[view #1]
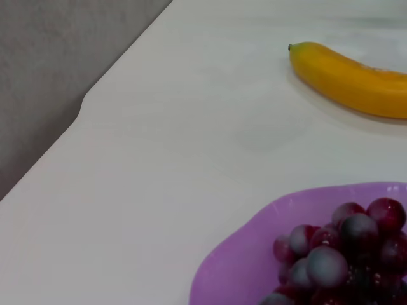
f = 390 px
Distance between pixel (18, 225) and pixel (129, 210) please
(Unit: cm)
12.4
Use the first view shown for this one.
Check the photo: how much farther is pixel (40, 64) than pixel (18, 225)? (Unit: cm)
8.4
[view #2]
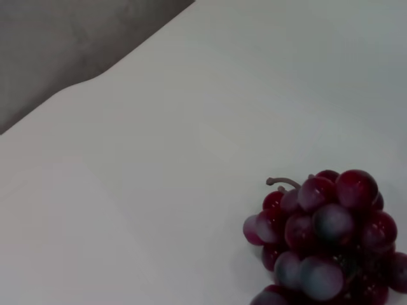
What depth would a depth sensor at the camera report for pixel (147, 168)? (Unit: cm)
30.5
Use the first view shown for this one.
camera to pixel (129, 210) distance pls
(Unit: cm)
36.2
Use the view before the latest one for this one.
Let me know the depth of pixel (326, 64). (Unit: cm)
36.6
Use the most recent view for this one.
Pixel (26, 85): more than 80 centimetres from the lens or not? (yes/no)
no
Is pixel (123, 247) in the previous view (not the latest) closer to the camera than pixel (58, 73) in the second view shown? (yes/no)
yes
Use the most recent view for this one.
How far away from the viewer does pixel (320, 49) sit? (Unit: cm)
31.9
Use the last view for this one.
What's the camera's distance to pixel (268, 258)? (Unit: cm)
21.4
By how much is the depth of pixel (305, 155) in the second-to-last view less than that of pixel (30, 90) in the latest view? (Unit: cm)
5.6
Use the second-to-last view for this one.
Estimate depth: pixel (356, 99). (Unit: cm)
34.3
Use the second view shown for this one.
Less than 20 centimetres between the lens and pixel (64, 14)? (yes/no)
no
